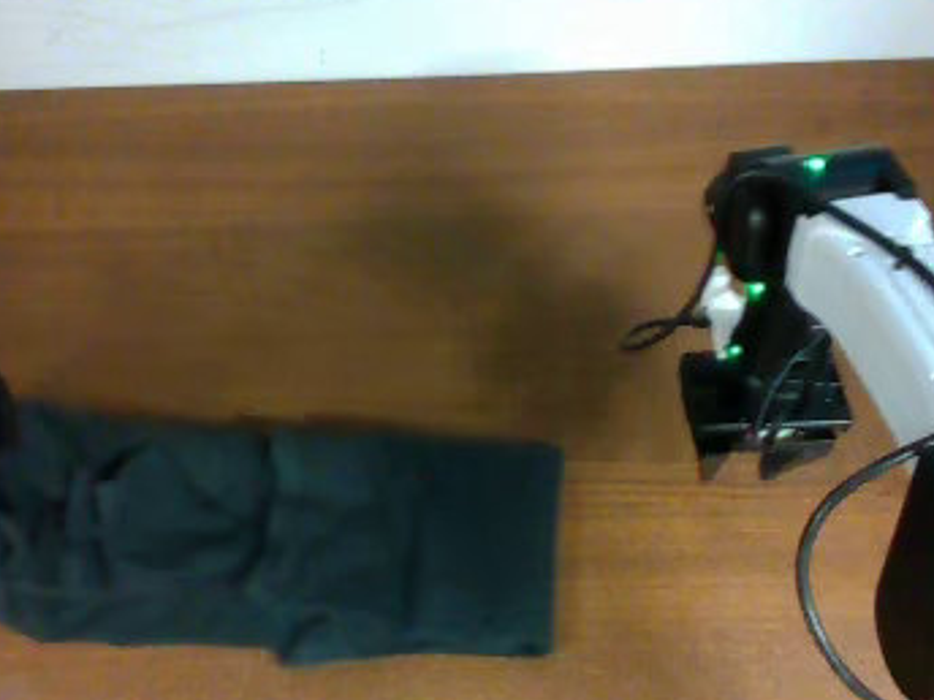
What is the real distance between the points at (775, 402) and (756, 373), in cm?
2.6
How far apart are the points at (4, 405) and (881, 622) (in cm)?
53.7
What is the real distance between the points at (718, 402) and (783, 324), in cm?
8.9
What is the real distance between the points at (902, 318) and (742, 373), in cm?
20.0
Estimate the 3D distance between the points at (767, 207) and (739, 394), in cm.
15.6
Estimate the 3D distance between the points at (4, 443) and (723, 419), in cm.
45.5
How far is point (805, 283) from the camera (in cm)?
65.7
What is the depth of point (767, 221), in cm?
67.1
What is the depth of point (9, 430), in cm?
77.8
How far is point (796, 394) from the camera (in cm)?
77.7
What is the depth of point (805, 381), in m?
0.768
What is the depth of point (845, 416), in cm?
80.1
